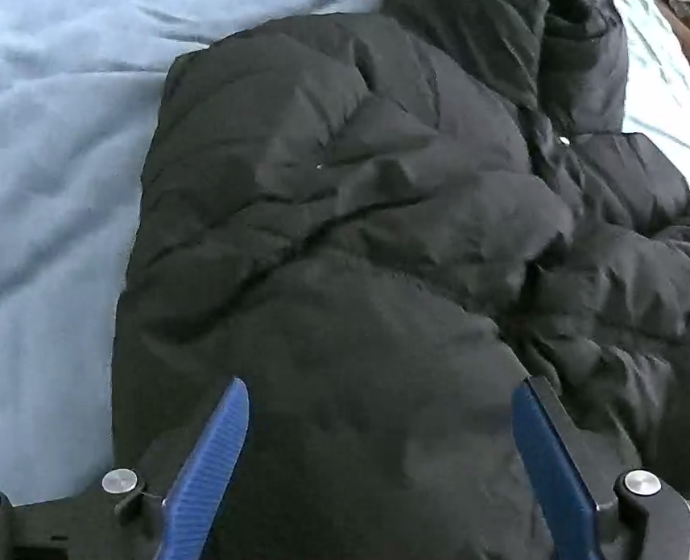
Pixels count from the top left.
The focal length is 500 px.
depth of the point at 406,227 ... 18.3 centimetres
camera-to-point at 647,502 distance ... 6.3 centimetres
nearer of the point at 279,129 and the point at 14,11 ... the point at 279,129
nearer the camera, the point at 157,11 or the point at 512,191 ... the point at 512,191
